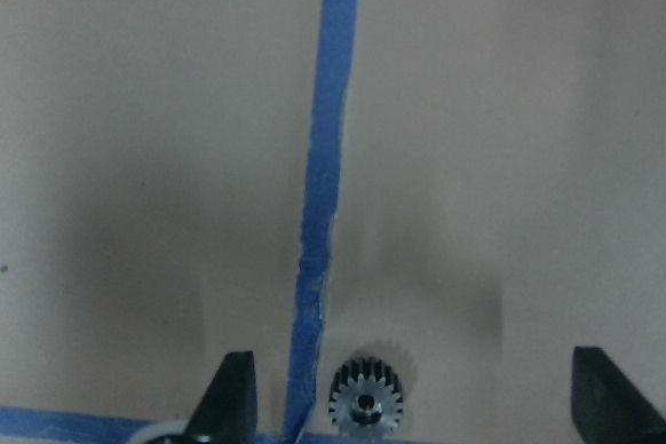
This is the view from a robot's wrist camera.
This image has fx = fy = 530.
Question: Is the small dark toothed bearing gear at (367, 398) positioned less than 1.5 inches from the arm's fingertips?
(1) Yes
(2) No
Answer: 1

